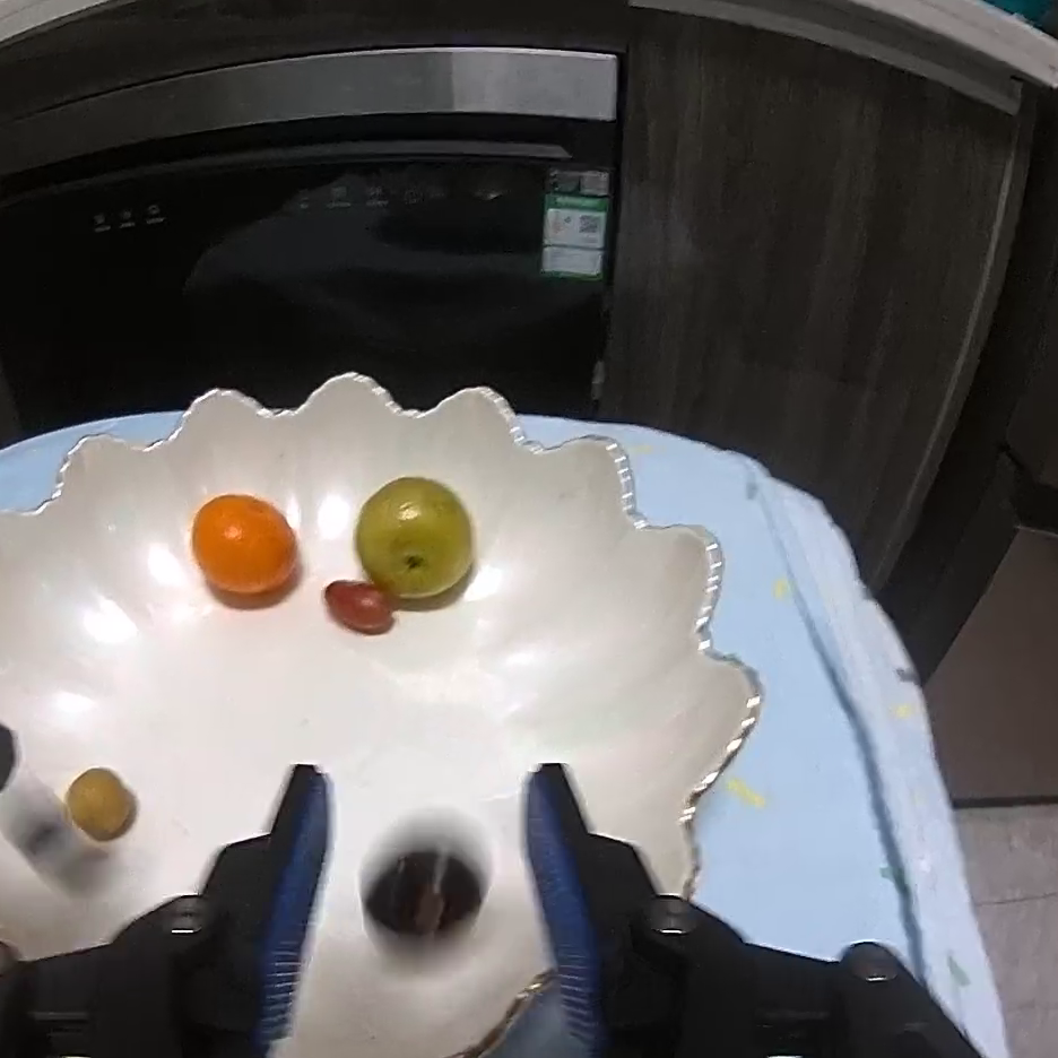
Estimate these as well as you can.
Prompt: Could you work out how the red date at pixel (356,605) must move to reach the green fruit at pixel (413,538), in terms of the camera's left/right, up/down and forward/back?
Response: 2.2 centimeters right / 2.5 centimeters up / 0.9 centimeters back

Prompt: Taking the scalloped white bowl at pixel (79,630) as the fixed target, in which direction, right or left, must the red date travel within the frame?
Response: left

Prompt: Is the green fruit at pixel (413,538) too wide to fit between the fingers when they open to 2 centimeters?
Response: yep

